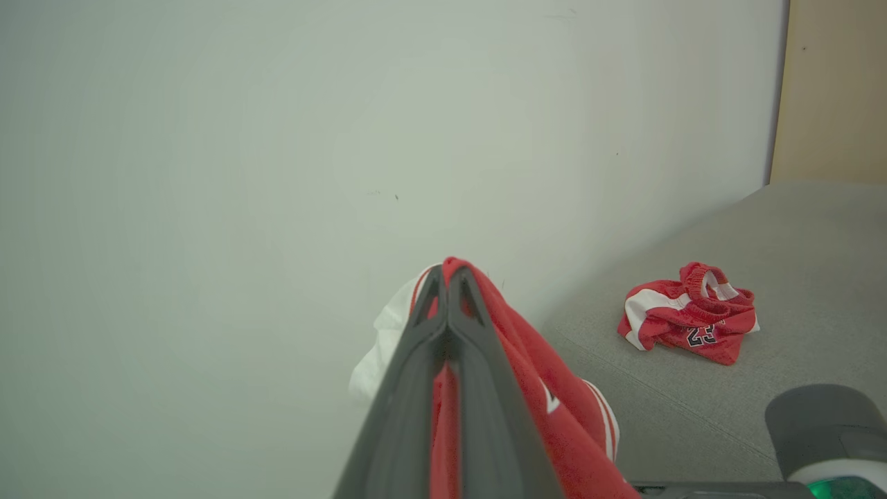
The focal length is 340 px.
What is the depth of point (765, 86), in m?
1.097
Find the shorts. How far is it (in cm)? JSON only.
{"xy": [689, 321], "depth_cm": 45.3}
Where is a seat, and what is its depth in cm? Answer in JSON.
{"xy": [797, 250], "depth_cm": 61.7}
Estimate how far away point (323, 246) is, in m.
0.524
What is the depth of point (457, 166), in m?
0.604
